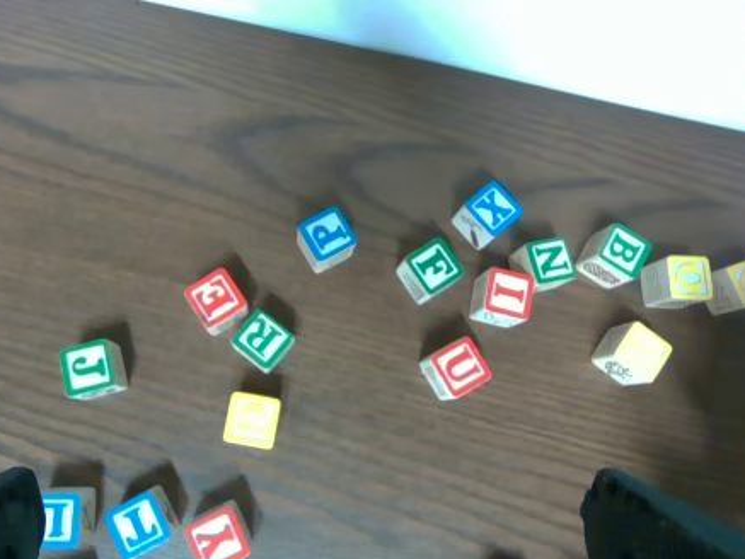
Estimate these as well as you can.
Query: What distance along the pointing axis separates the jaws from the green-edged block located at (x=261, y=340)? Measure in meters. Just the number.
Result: 0.229
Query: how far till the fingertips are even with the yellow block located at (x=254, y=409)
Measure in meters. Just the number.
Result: 0.203
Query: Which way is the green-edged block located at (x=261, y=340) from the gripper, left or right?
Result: left
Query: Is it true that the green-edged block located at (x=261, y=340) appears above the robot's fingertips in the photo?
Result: yes
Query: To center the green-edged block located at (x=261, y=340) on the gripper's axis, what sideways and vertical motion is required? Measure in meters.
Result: left by 0.030; down by 0.098
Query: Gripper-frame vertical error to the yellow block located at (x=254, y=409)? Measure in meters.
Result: down by 0.131
